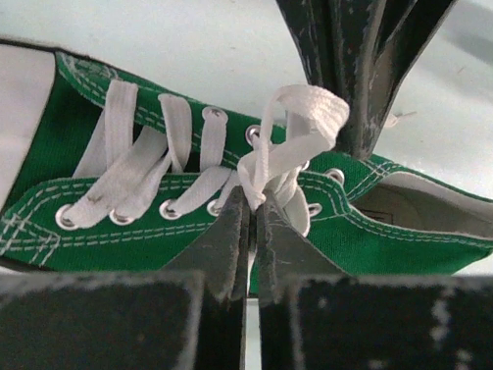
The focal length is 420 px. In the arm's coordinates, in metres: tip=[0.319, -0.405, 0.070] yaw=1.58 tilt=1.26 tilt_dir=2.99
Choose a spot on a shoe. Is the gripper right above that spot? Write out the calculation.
Shoe: at (31, 160)
Where the gripper would land: (254, 196)
Error right in the picture ≈ -0.073 m
Error up in the picture ≈ 0.009 m
Picture right, in the arm's axes = (cos(yaw), sin(yaw)) = (cos(1.58), sin(1.58)) = (-0.009, 1.000)
Picture up, in the arm's axes = (-sin(yaw), cos(yaw)) = (-1.000, -0.009)
Move = error right × picture right + error up × picture up = -0.073 × (-0.009, 1.000) + 0.009 × (-1.000, -0.009) = (-0.008, -0.073) m
Goal = tip + move = (0.319, -0.405) + (-0.008, -0.073) = (0.311, -0.478) m
Distance to move = √((-0.008)² + (-0.073)²) = 0.073 m
Lined up (within 0.02 m)? 0.073 ≥ 0.02, so no
